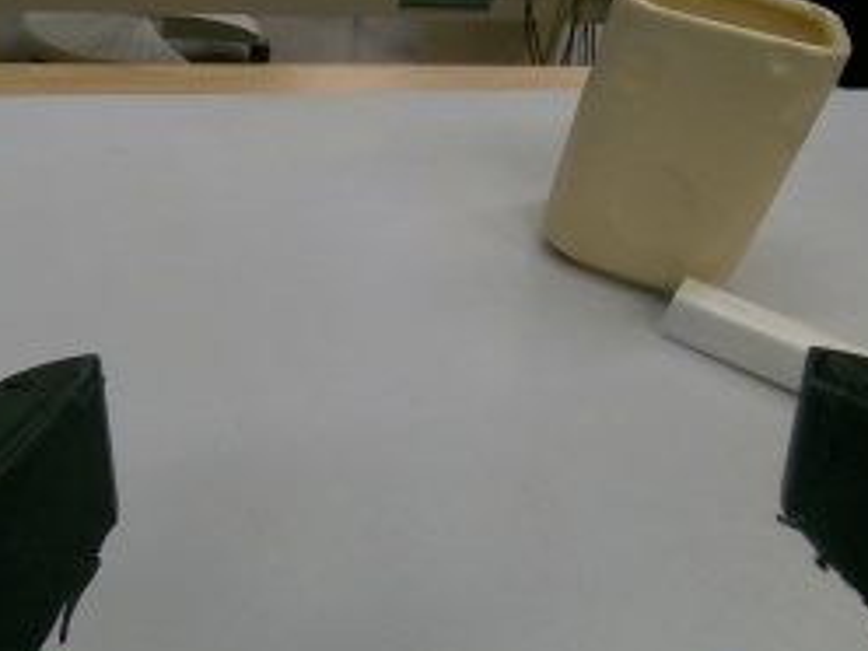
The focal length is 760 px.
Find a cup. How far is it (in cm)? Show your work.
Location: (719, 64)
Edges: (582, 94), (790, 166)
Size in the image = √((790 − 582)² + (166 − 94)²) = 220 px
True size ≈ 8.0 cm
Distance = focal length × true size ÷ size in the image = 760 × 8.0 ÷ 220 = 27.6 cm
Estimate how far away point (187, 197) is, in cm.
33.4
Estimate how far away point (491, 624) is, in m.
0.194
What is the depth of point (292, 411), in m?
0.243
